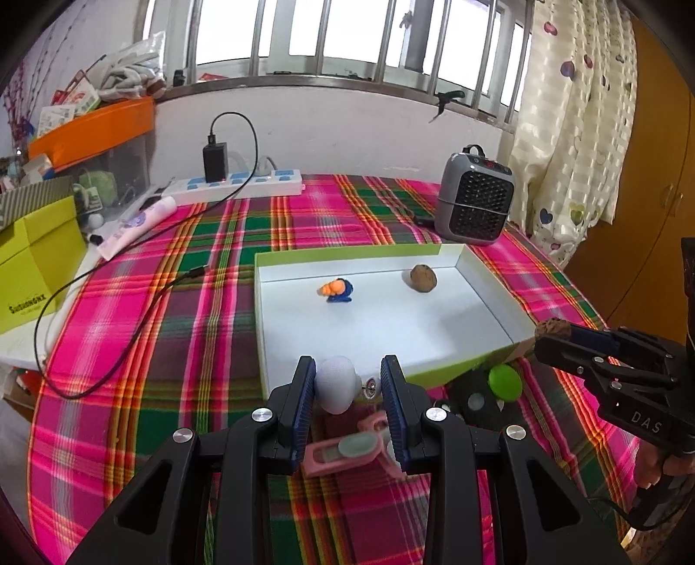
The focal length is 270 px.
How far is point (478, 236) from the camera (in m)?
0.35
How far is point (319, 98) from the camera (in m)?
0.46
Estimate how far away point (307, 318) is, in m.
0.23
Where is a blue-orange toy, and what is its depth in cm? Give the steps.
Position in the image: (339, 291)
Edges: (319, 290), (352, 290)
Size in the image = 352 − 319 = 33 px
True size ≈ 3.1 cm
Depth = focal length × true size ÷ size in the image = 270 × 3.1 ÷ 33 = 25.4 cm
